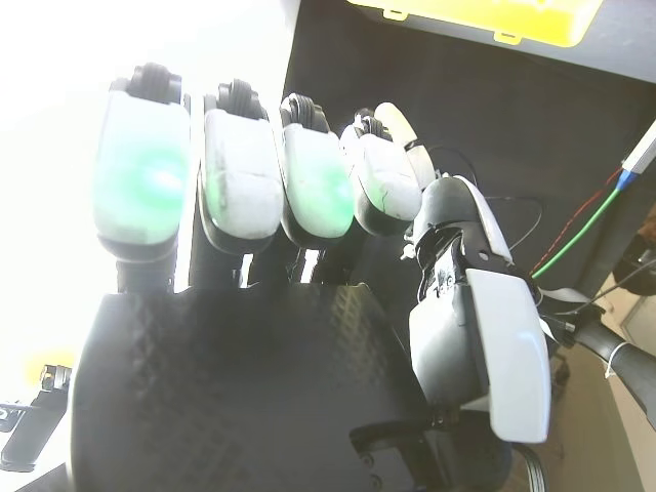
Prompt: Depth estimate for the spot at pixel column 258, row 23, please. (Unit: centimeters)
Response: 45.6 centimeters.

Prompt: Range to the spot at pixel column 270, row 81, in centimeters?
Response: About 51.0 centimeters.

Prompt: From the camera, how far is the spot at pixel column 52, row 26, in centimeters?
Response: Around 28.9 centimeters.

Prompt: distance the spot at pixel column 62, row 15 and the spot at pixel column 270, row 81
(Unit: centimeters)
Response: About 27.5 centimeters.

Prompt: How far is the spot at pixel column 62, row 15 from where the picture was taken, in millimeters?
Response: About 290 millimeters from the camera.

